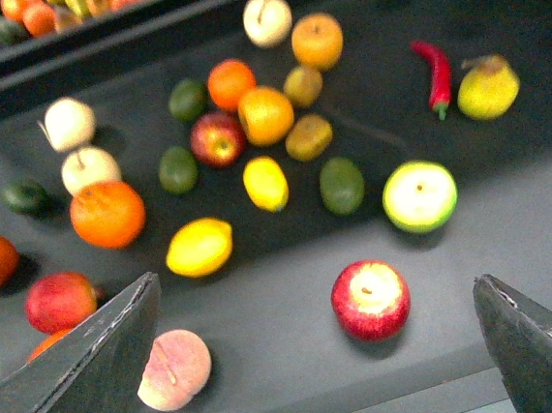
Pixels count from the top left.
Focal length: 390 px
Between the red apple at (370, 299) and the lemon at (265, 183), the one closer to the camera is the red apple.
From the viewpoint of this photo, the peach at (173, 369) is seventeen inches away.
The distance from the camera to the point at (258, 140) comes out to twenty-four inches.
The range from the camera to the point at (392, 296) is sixteen inches.
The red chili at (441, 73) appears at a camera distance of twenty-four inches.
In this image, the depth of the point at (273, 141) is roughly twenty-four inches.
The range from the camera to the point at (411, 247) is nineteen inches.
